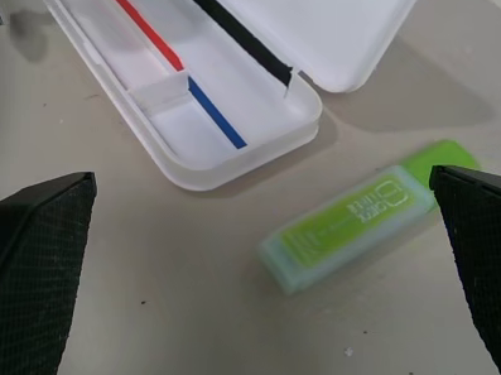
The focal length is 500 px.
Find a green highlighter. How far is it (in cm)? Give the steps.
Location: (337, 232)
Opposite edges: (355, 187), (386, 238)
Span in the image = sqrt((386 - 355)^2 + (238 - 187)^2) = 60 px
Real span ≈ 2.4 cm
Distance = focal length * real span / span in the image = 500 * 2.4 / 60 = 20.0 cm
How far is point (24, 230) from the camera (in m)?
0.071
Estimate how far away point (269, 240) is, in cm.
19.7
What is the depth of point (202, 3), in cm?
31.4
